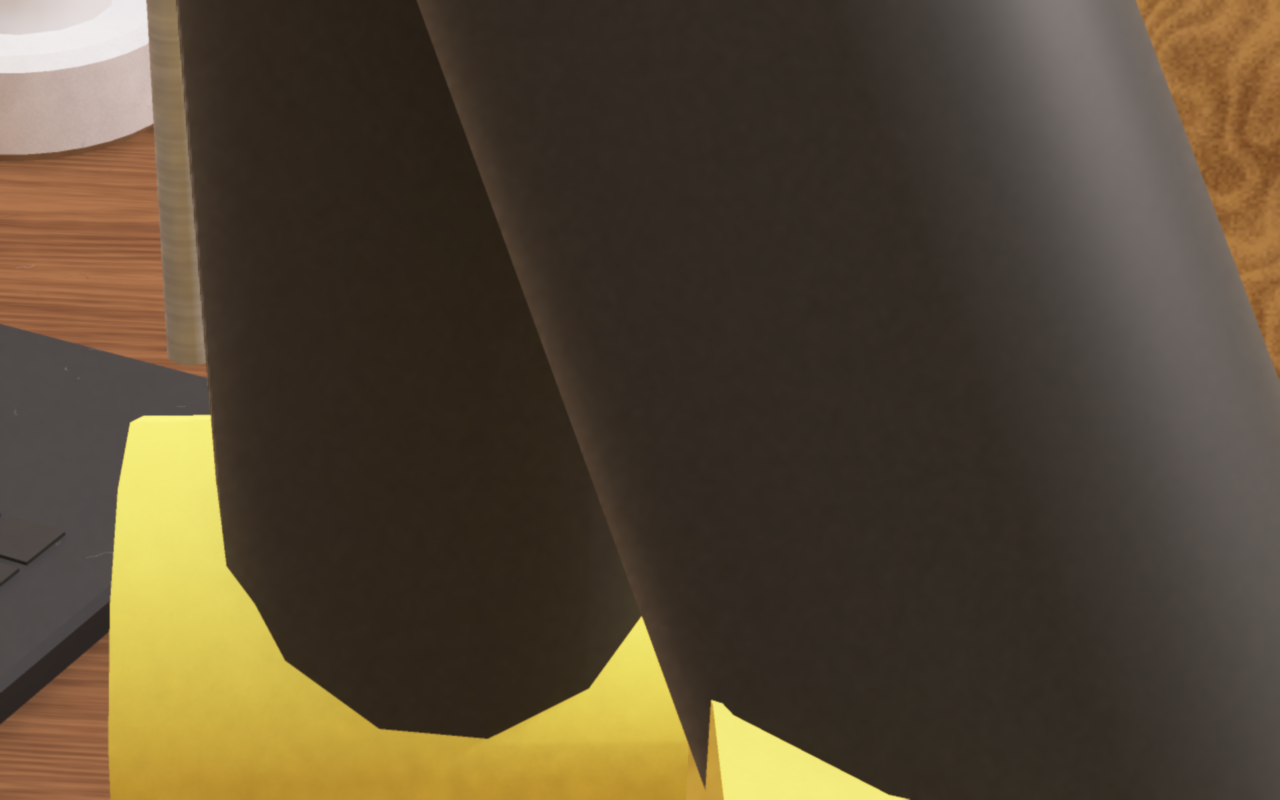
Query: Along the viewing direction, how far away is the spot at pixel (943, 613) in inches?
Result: 13.6 in
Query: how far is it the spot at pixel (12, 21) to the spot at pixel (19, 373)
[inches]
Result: 7.1 in
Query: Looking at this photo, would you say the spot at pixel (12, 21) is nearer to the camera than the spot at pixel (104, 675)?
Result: no
